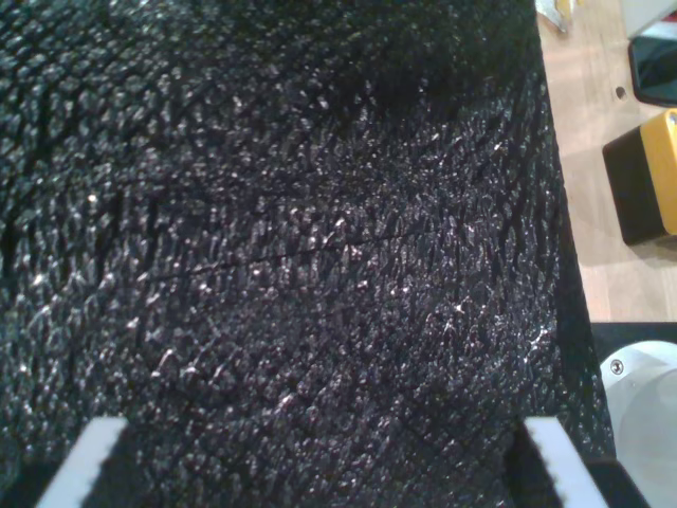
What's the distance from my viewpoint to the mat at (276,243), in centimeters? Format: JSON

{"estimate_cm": 26.0}

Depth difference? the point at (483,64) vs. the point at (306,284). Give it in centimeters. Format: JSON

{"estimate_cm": 5.7}

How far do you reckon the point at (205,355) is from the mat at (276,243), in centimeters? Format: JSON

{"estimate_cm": 5.2}

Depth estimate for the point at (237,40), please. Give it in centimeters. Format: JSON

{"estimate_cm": 28.1}

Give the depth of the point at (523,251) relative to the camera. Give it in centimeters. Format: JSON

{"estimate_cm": 29.2}

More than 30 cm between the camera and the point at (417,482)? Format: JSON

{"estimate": false}

